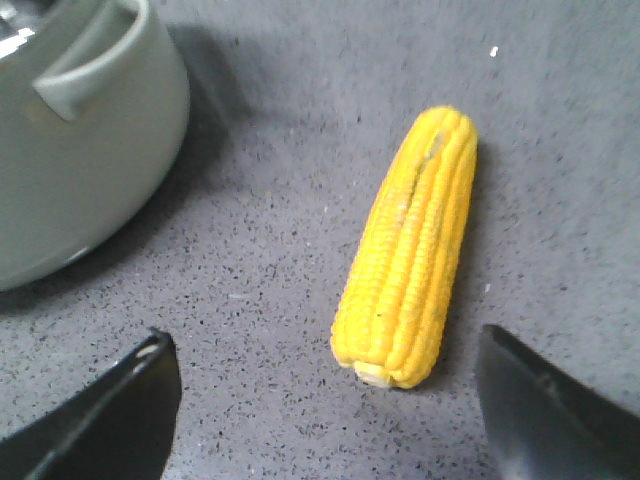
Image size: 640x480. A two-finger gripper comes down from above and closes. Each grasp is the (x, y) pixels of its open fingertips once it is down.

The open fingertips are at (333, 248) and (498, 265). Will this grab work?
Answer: Yes

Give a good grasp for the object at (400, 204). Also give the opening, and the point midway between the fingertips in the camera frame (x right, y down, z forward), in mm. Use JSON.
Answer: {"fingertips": [[352, 230], [483, 255]], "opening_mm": 69, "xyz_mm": [48, 7, 258]}

